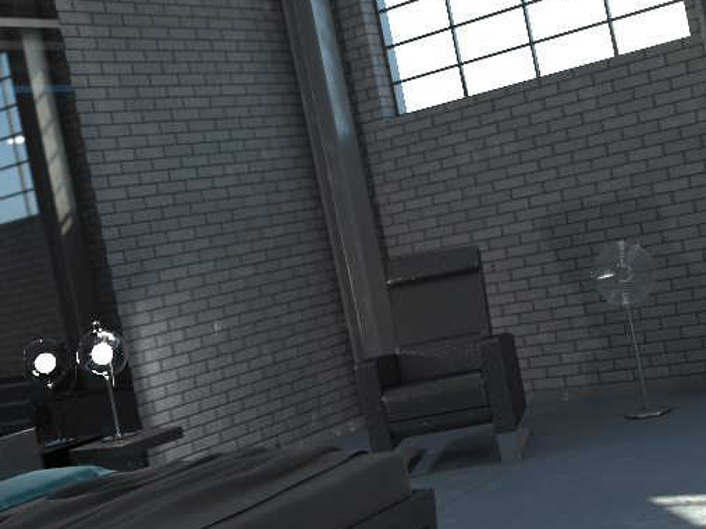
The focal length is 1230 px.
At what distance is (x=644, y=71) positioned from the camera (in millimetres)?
7136

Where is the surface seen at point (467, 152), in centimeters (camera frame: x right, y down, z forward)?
(74, -72, 793)

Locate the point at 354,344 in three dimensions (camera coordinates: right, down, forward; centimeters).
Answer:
(1, 54, 832)

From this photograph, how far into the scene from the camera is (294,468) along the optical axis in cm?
466

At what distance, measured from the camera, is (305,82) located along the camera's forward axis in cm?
832

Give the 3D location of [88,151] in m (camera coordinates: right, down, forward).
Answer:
(-1.46, -0.63, 6.90)

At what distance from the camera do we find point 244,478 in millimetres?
4427

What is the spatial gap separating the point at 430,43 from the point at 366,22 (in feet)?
1.51

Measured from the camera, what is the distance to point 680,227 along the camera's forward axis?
23.4 ft

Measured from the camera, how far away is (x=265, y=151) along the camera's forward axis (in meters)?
8.06

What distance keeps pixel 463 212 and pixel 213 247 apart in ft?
5.40

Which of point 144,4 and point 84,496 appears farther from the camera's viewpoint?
point 144,4

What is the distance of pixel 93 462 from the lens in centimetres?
623

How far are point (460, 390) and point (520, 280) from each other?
1825mm

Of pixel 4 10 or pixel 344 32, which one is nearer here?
pixel 4 10

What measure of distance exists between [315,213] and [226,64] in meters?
1.18

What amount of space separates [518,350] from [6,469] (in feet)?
11.2

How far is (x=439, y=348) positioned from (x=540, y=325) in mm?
1258

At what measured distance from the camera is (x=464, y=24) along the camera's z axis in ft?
26.3

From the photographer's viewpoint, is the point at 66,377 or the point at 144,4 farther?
the point at 144,4

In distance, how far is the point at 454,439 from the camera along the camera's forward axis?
716 centimetres

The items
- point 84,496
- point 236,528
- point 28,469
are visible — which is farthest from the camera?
point 28,469

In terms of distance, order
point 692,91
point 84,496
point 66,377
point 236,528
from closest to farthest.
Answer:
point 236,528
point 84,496
point 66,377
point 692,91
